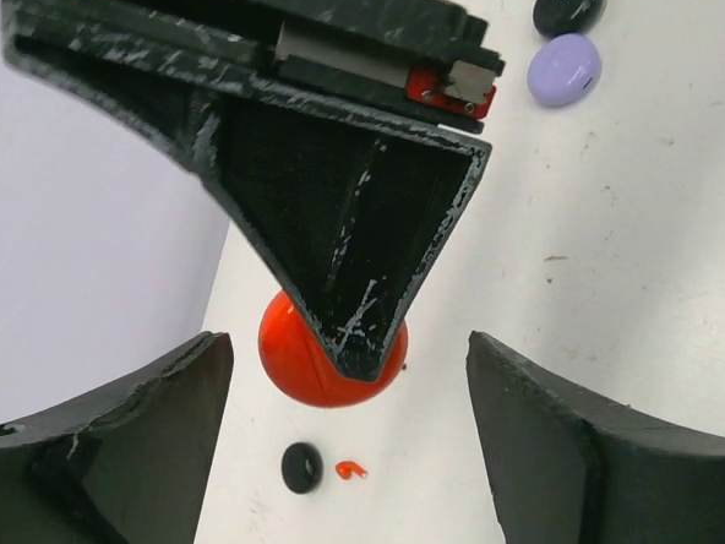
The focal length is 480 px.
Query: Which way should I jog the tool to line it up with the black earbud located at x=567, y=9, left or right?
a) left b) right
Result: b
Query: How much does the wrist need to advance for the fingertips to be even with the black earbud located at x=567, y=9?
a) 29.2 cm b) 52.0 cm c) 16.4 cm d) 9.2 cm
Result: a
